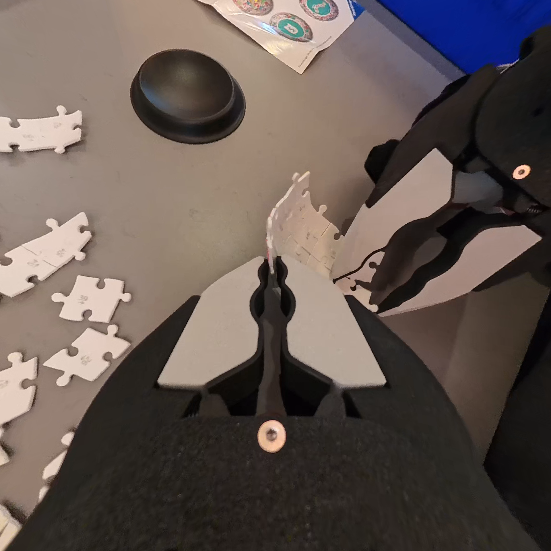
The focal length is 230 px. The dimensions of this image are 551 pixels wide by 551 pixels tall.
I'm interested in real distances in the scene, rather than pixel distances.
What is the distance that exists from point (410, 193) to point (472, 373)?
0.512ft

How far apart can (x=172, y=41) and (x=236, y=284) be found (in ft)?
0.822

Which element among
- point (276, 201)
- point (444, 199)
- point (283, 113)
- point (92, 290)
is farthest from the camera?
point (283, 113)

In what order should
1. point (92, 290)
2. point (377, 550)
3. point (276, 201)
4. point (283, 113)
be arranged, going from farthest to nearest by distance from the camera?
point (283, 113)
point (276, 201)
point (92, 290)
point (377, 550)

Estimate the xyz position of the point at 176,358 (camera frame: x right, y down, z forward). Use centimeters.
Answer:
(-3.0, 2.5, 7.0)

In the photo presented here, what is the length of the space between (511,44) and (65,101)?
0.417 metres

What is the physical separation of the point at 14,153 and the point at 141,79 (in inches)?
4.04

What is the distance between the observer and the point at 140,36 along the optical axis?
0.665 feet

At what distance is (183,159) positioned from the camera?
181 millimetres

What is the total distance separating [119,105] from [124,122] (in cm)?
1.6

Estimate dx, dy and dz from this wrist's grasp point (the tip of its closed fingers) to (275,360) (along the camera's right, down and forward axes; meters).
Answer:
(0.001, 0.068, 0.013)

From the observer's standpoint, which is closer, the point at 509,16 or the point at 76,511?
the point at 76,511

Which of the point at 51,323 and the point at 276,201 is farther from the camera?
the point at 276,201

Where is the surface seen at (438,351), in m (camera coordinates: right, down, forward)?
(0.128, 0.059, 0.181)

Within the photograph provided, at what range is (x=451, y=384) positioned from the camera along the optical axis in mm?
175

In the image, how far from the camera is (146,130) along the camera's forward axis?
182mm

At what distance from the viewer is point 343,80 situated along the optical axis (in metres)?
0.236

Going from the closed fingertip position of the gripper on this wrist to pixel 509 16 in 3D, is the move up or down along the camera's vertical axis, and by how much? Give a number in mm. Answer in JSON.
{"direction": "up", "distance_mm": 240}

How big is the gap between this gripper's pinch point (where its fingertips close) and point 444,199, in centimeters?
9.8

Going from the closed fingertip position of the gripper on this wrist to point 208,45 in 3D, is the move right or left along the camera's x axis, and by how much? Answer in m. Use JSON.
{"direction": "left", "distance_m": 0.061}

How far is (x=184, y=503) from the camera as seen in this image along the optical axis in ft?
0.133

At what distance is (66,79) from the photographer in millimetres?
180

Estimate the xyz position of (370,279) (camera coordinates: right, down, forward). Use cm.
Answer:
(7.6, 0.4, 18.4)

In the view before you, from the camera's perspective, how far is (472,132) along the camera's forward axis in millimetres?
108

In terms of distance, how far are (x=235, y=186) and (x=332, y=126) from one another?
0.116m

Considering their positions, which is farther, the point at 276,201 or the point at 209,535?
the point at 276,201

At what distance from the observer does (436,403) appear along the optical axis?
0.058 metres
